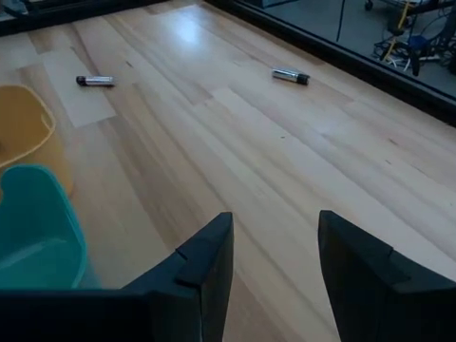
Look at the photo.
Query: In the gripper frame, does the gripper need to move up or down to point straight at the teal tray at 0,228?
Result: down
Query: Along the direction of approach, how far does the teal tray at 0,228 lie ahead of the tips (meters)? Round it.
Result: 0.06 meters
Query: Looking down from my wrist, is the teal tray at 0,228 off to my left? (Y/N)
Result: Y
